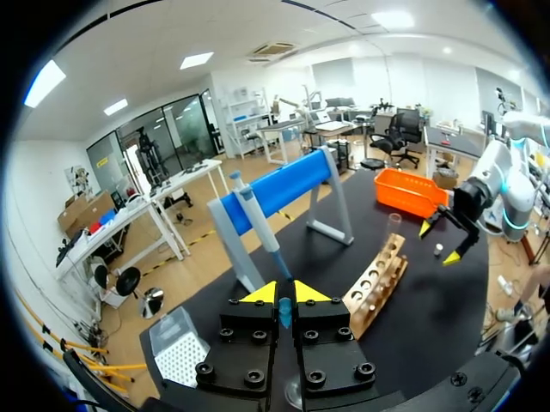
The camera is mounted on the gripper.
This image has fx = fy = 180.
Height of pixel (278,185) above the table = 9.6in
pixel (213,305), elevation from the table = 0.0in
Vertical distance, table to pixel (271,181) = 10.1in
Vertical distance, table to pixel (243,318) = 11.7in
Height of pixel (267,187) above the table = 9.9in
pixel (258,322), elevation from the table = 11.5in
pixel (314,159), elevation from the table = 10.0in
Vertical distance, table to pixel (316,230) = 0.0in
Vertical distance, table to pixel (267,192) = 9.6in
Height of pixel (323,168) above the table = 9.0in
